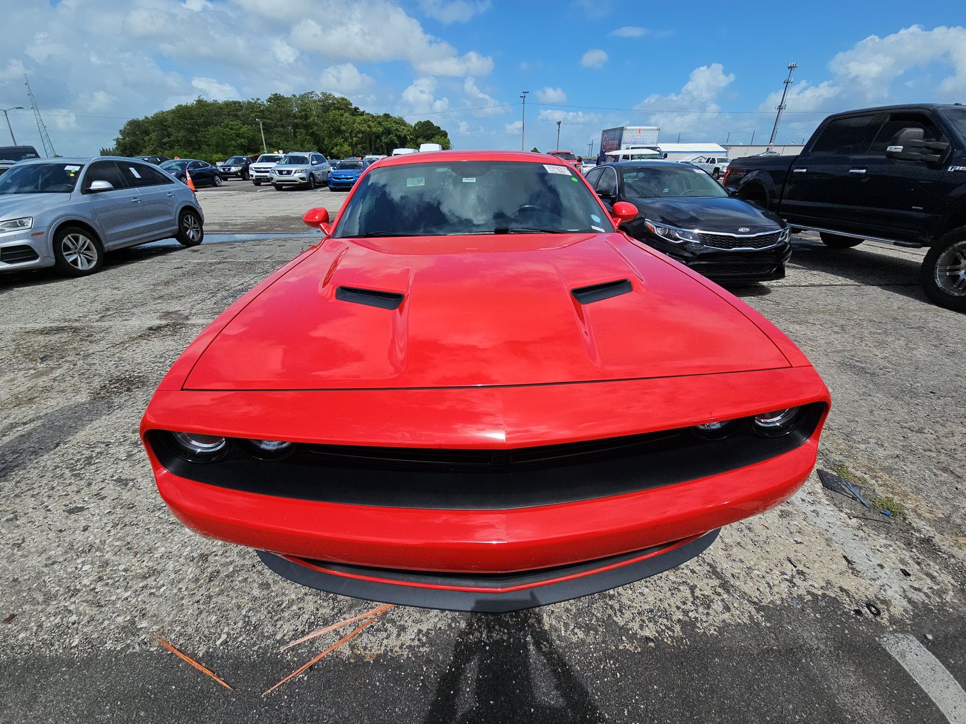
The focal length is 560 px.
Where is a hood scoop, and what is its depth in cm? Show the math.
Position in the image: (369, 297)
Edge pixels: (335, 292), (402, 301)
Apparent size = √((402 - 335)² + (301 - 292)²) = 68 px
True size ≈ 23.4 cm
Distance = focal length · true size / apparent size = 560 · 23.4 / 68 = 192.7 cm
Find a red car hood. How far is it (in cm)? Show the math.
Position in the image: (478, 321)
Edge pixels: (217, 335), (744, 316)
Apparent size = √((744 - 217)² + (335 - 316)²) = 527 px
True size ≈ 165.9 cm
Distance = focal length · true size / apparent size = 560 · 165.9 / 527 = 176.3 cm
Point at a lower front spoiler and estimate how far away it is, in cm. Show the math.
Position in the image: (486, 586)
Edge pixels: (273, 571), (714, 540)
Apparent size = √((714 - 273)² + (571 - 540)²) = 442 px
True size ≈ 126.0 cm
Distance = focal length · true size / apparent size = 560 · 126.0 / 442 = 159.6 cm
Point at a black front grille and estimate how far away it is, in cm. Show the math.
Position in the image: (485, 470)
Edge pixels: (171, 470), (804, 441)
Apparent size = √((804 - 171)² + (470 - 441)²) = 634 px
True size ≈ 175.5 cm
Distance = focal length · true size / apparent size = 560 · 175.5 / 634 = 155.0 cm
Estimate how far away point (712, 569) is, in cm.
210.0
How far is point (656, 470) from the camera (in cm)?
155.9
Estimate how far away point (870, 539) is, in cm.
223.2
